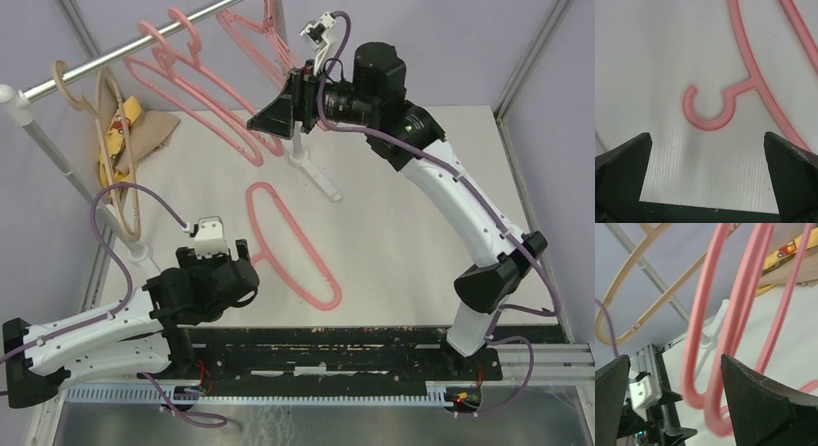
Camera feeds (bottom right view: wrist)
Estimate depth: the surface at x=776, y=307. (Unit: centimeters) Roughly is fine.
69 cm
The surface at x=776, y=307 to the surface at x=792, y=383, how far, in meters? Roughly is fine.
0.26 m
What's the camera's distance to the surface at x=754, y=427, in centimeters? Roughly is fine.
9 cm
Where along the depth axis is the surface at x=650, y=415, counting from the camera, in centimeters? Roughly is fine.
36 cm
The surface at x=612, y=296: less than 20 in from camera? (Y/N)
Y
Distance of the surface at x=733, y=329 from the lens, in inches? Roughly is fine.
7 in
